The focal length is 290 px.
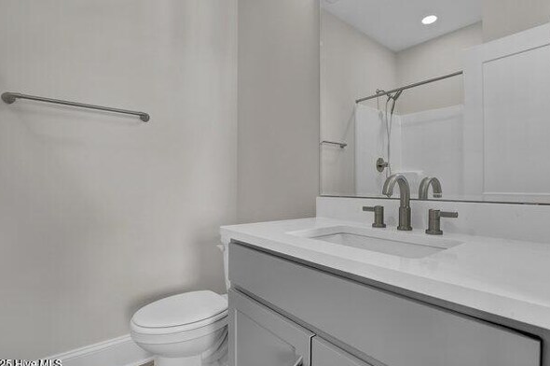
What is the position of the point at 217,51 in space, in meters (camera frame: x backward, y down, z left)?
(-1.88, -0.86, 0.38)

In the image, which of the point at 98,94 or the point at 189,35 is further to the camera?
the point at 189,35

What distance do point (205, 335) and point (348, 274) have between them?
2.73 feet

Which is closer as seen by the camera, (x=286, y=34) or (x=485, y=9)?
(x=485, y=9)

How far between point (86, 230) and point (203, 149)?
767 mm

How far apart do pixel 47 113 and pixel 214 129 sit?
0.86 m

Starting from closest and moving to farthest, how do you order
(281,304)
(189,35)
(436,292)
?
(436,292) < (281,304) < (189,35)

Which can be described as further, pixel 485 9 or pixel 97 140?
pixel 97 140

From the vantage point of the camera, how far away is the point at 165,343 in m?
1.11

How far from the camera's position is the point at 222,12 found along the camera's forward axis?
75.0 inches

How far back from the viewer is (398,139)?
112 cm

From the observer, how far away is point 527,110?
82cm

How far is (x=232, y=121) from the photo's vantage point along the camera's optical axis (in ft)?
6.39

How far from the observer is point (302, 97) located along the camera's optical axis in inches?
59.5

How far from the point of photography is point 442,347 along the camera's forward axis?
0.47m

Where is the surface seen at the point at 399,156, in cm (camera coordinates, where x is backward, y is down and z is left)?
(-112, -10, -48)

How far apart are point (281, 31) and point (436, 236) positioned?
1.32 meters

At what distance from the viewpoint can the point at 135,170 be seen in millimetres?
1567

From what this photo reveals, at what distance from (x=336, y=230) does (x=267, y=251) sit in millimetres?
336

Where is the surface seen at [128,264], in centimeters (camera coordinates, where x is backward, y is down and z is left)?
(-153, 44, 79)

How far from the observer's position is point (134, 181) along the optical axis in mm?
1564

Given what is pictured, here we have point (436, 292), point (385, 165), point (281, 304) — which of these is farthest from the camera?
point (385, 165)

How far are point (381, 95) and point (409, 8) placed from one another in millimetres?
337
